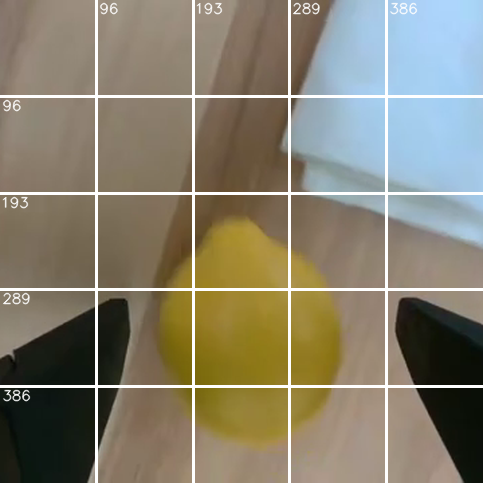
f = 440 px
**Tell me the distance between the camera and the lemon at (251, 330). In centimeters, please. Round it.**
9cm

